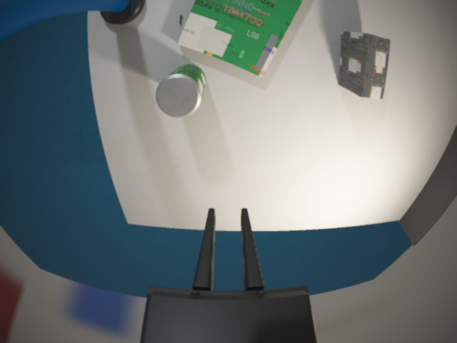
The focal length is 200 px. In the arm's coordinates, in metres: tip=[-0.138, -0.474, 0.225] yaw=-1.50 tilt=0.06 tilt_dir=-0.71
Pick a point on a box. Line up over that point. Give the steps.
Box: pixel (363, 63)
Spot straight below the gripper: (221, 98)
Gap right in the picture: about 0.244 m
Gap up in the picture: about 0.108 m
Picture right, in the arm's axes = (cos(yaw), sin(yaw)) = (cos(-1.50), sin(-1.50)) = (0.071, -0.997)
Picture up, in the arm's axes = (-sin(yaw), cos(yaw)) = (0.997, 0.071)
Move = gap right * picture right + gap up * picture up = 0.244 * (0.071, -0.997) + 0.108 * (0.997, 0.071) = (0.125, -0.236) m
New position = tip + move = (-0.138, -0.474) + (0.125, -0.236) = (-0.013, -0.710) m
Distance to move = sqrt(0.125^2 + (-0.236)^2) = 0.267 m
Lined up already (within 0.02 m)? 0.267 >= 0.02, so no
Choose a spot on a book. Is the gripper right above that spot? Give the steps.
Book: pixel (239, 30)
Spot straight below the gripper: (221, 98)
Gap right in the picture: about 0.031 m
Gap up in the picture: about 0.135 m
Picture right, in the arm's axes = (cos(yaw), sin(yaw)) = (cos(-1.50), sin(-1.50)) = (0.071, -0.997)
Picture up, in the arm's axes = (-sin(yaw), cos(yaw)) = (0.997, 0.071)
Move = gap right * picture right + gap up * picture up = 0.031 * (0.071, -0.997) + 0.135 * (0.997, 0.071) = (0.137, -0.021) m
New position = tip + move = (-0.138, -0.474) + (0.137, -0.021) = (-0.001, -0.495) m
Distance to move = sqrt(0.137^2 + (-0.021)^2) = 0.139 m
Lined up (within 0.02 m)? 0.139 >= 0.02, so no
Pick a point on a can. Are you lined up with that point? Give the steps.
Can: pixel (181, 91)
Spot straight below the gripper: (221, 98)
Gap right in the picture: about -0.057 m
Gap up in the picture: about 0.048 m
Picture right, in the arm's axes = (cos(yaw), sin(yaw)) = (cos(-1.50), sin(-1.50)) = (0.071, -0.997)
Picture up, in the arm's axes = (-sin(yaw), cos(yaw)) = (0.997, 0.071)
Move = gap right * picture right + gap up * picture up = -0.057 * (0.071, -0.997) + 0.048 * (0.997, 0.071) = (0.044, 0.060) m
New position = tip + move = (-0.138, -0.474) + (0.044, 0.060) = (-0.094, -0.414) m
Distance to move = sqrt(0.044^2 + 0.060^2) = 0.074 m
Lined up (within 0.02 m)? 0.074 >= 0.02, so no
